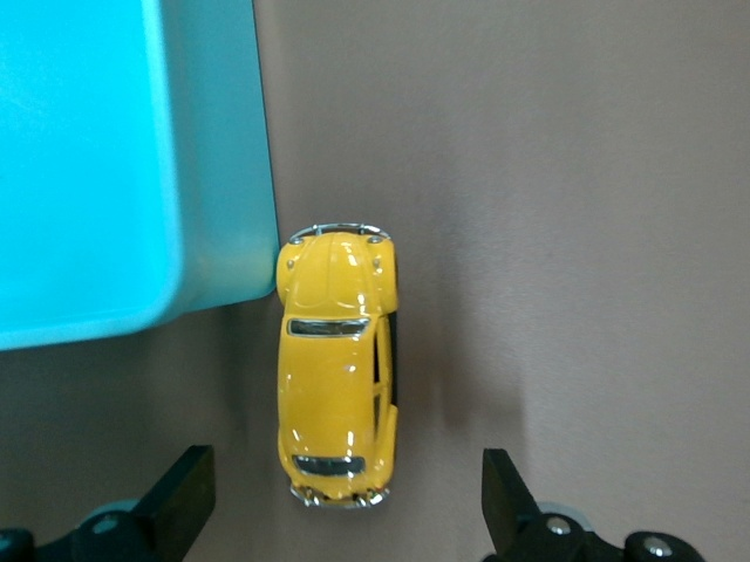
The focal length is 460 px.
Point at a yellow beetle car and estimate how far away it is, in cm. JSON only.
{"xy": [338, 375], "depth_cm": 16.2}
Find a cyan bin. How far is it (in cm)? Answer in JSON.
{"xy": [106, 164], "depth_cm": 20.7}
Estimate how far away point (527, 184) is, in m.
0.192
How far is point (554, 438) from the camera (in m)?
0.188
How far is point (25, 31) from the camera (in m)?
0.211
